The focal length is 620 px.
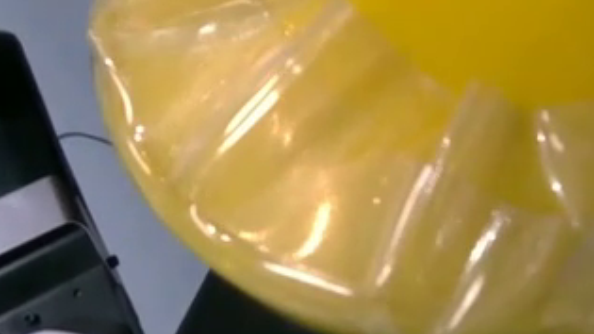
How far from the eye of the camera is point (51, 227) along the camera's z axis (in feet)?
1.669

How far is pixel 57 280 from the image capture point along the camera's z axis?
0.497m

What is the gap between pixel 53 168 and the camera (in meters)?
0.540

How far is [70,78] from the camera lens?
66.77 inches

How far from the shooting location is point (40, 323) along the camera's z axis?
1.588ft

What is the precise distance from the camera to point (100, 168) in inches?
61.13
